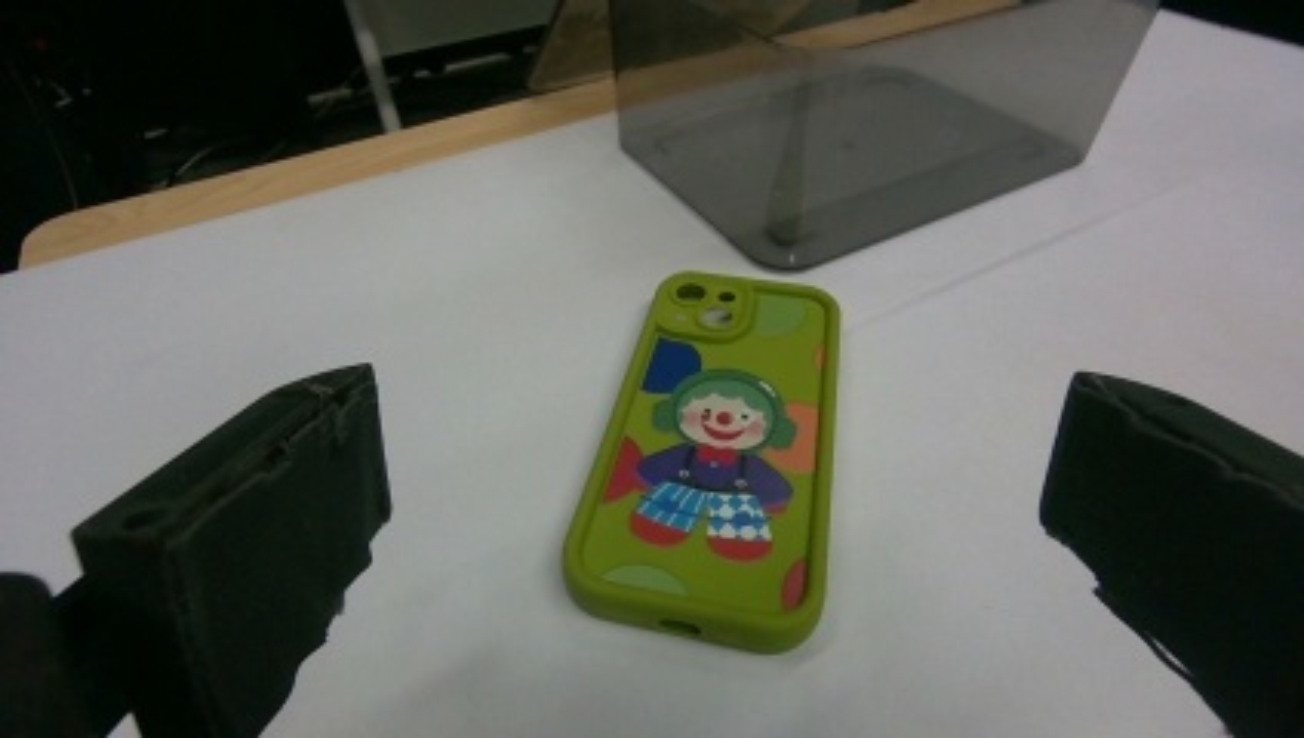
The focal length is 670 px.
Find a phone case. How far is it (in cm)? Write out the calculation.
Pixel: (699, 527)
Opposite edges: (607, 430), (829, 480)
Apparent size = √((829 - 607)² + (480 - 430)²) = 228 px
Actual size ≈ 7.4 cm
Depth = focal length × actual size / apparent size = 670 × 7.4 / 228 = 21.7 cm
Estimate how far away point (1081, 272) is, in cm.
30.0
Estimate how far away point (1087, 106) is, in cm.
33.4
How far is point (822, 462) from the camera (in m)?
0.215
